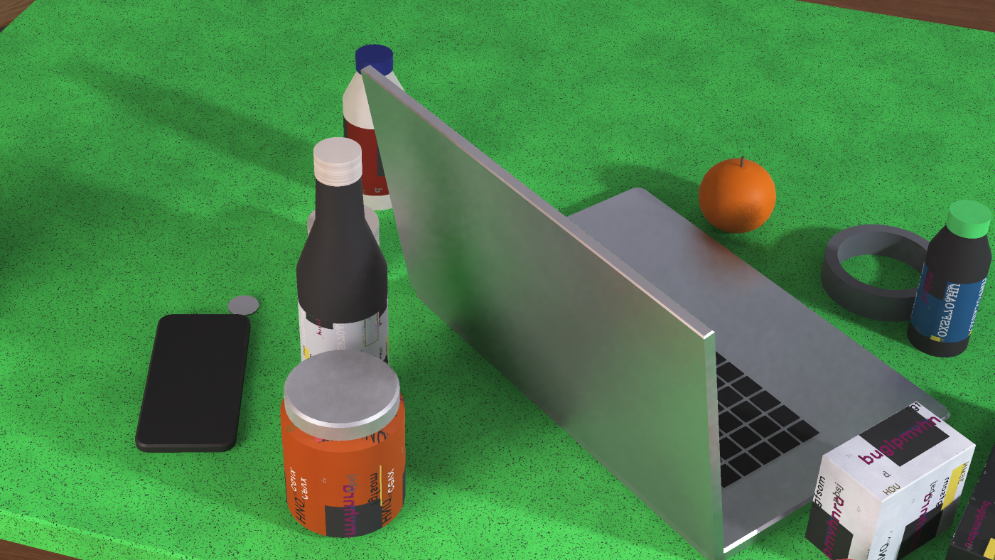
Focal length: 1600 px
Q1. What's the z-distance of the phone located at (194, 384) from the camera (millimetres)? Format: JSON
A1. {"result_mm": 1156}

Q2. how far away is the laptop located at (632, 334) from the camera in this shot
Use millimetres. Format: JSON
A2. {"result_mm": 962}

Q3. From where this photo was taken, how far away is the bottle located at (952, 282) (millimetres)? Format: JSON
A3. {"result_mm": 1174}

